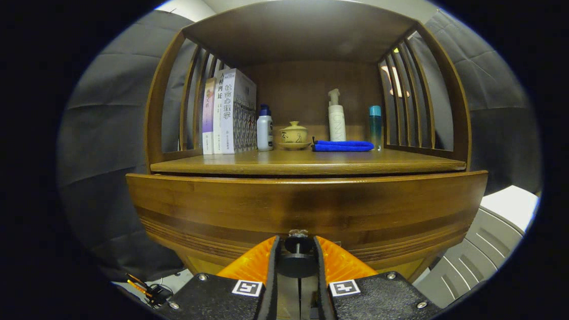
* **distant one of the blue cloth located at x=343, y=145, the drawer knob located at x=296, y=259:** the blue cloth
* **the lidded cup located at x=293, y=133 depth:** 41.3 cm
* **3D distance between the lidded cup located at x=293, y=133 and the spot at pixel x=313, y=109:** 16.5 cm
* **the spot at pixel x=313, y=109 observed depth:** 51.2 cm
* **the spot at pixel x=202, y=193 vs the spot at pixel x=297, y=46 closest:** the spot at pixel x=202, y=193
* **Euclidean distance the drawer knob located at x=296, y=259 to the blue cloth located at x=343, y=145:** 29.9 cm
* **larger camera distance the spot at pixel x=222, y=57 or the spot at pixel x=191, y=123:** the spot at pixel x=222, y=57
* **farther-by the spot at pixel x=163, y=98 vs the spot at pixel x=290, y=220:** 8.1 cm
